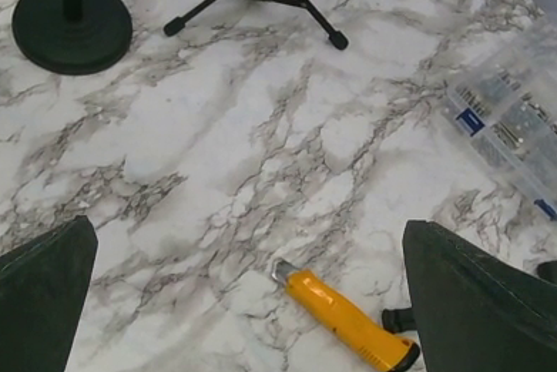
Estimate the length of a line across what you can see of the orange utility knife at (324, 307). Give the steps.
Real size ≈ 13.8 cm
Edge pixels: (273, 272), (411, 366)
Apparent size = √((411 − 273)² + (366 − 272)²) = 167 px
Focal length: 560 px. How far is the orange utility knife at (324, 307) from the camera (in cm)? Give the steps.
Depth = focal length × real size / apparent size = 560 × 13.8 / 167 = 46.3 cm
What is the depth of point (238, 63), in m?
0.578
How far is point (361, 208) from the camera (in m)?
0.542
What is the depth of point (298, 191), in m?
0.531
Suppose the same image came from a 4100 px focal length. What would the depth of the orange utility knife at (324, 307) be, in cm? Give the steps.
Depth = focal length × real size / apparent size = 4100 × 13.8 / 167 = 338.8 cm
